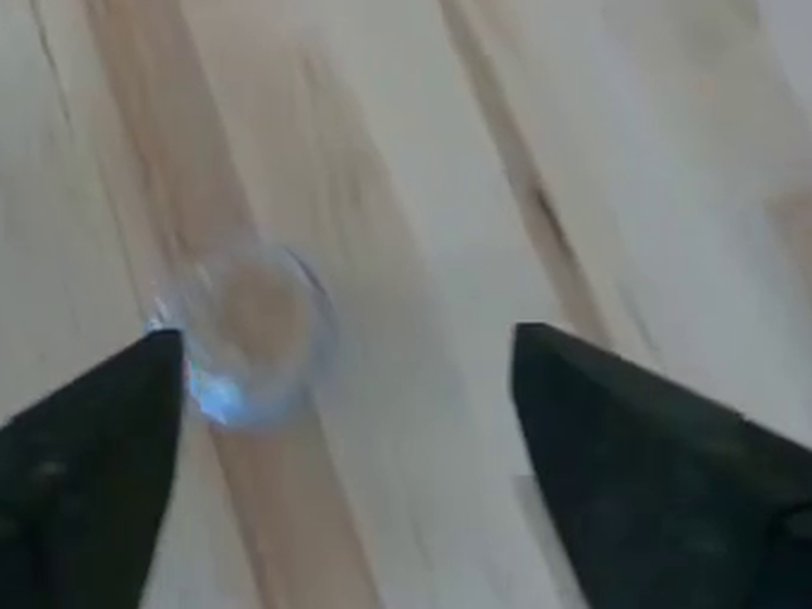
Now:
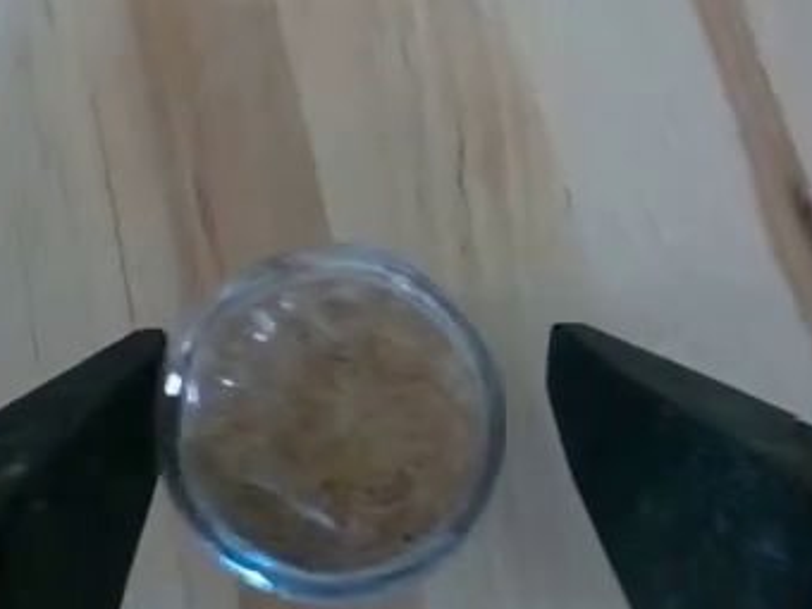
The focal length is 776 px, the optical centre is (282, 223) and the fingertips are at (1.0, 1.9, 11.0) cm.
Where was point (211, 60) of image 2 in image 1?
[174, 142]
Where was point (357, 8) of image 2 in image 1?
[265, 102]
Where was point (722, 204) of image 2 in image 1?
[493, 202]
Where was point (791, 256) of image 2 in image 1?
[536, 230]
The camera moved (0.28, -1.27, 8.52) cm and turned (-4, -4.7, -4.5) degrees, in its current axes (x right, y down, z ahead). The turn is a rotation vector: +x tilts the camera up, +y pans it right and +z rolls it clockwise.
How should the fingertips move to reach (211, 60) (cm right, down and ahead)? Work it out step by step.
Match in image 1: (174, 142)
Lens distortion: small
Corrected for the turn = (174, 142) rotated by (4, 4.7, 4.5) degrees = (246, 82)
Disparity in x = 246 - 211 = 35 px
Pixels from centre = 246 - 282 = -36 px
Depth = (focal length · move right - pixels from centre · move ahead) / disparity = (776 · 0.28 - (-36) · 8.52) / 35 = (217.28 - (-306.72)) / 35 = 524 / 35 = 15.0 cm
Right of the camera = (x - centre x) · depth / focal length = (211 - 282) · 15.0 / 776 = -1.4 cm
Down from the camera = (y - centre y) · depth / focal length = (60 - 223) · 15.0 / 776 = -3.2 cm
From the fingertips = (right, down, depth) - fingertips = (-1.4, -3.2, 15.0) - (1.0, 1.9, 11.0) = (-2.4, -5.1, 4.0) cm
Between the fingers? no
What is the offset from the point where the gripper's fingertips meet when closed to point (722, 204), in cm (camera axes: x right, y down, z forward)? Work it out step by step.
Match in image 1: (493, 202)
Lens distortion: small
Corrected for the turn = (493, 202) rotated by (4, 4.7, 4.5) degrees = (567, 166)
Disparity in x = 567 - 722 = -155 px
Pixels from centre = 567 - 282 = 285 px
Depth = (focal length · move right - pixels from centre · move ahead) / disparity = (776 · 0.28 - 285 · 8.52) / (-155) = (217.28 - 2428.2) / (-155) = -2210.92 / (-155) = 14.3 cm
Right of the camera = (x - centre x) · depth / focal length = (722 - 282) · 14.3 / 776 = 8.1 cm
Down from the camera = (y - centre y) · depth / focal length = (204 - 223) · 14.3 / 776 = -0.4 cm
From the fingertips = (right, down, depth) - fingertips = (8.1, -0.4, 14.3) - (1.0, 1.9, 11.0) = (7.1, -2.3, 3.3) cm
Between the fingers? no
